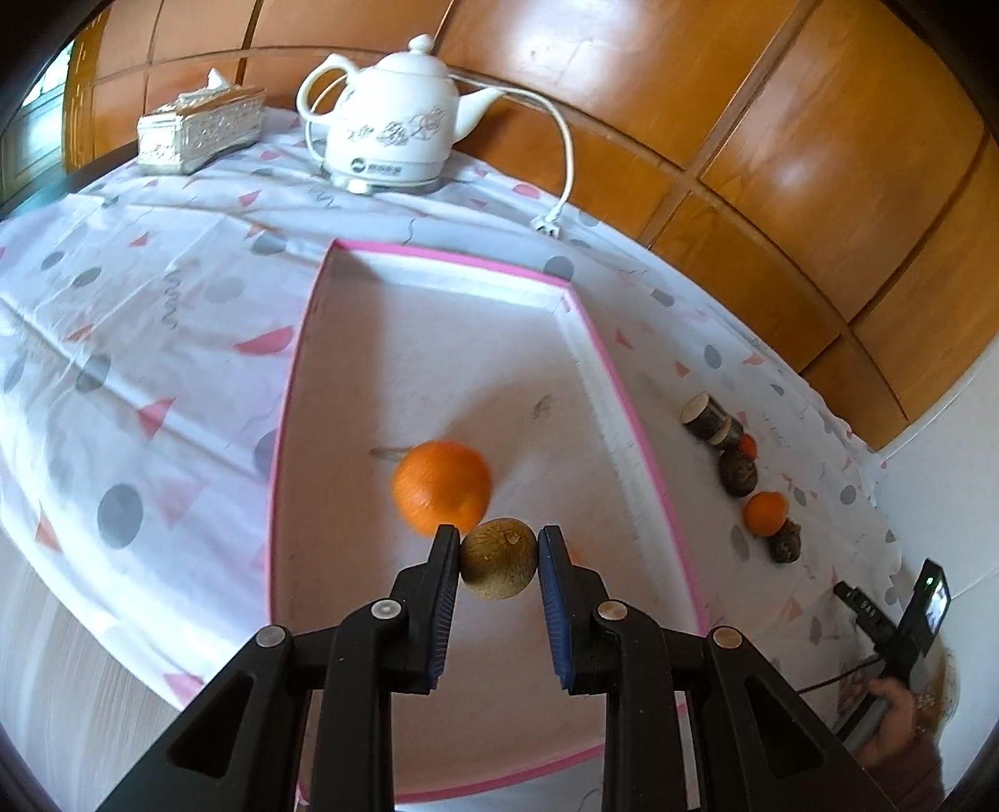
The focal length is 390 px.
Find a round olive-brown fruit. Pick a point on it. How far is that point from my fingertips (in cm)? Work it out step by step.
Where the fingertips would meet: pixel (495, 535), depth ≈ 13.1 cm
Round olive-brown fruit: pixel (501, 548), depth ≈ 10.9 cm
Forward = object depth - fingertip depth = 10.9 - 13.1 = -2.2 cm
Right of the fingertips ≈ 0.2 cm
Down from the fingertips ≈ -0.2 cm
Total distance = √(forward² + right² + down²) = √((-2.2)² + 0.2² + (-0.2)²) = 2.2 cm
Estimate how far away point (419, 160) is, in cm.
33.3
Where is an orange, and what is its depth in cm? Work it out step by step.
Pixel: (442, 483)
Edges: (392, 491), (491, 485)
Apparent size = √((491 - 392)² + (491 - 485)²) = 99 px
True size ≈ 4.0 cm
Depth = focal length × true size / apparent size = 390 × 4.0 / 99 = 15.8 cm
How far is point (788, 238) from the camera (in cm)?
38.3
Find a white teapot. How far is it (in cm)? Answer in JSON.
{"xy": [397, 119], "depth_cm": 28.1}
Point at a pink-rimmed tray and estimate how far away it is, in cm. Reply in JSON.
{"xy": [418, 345], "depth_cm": 22.9}
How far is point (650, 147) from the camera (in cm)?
36.7
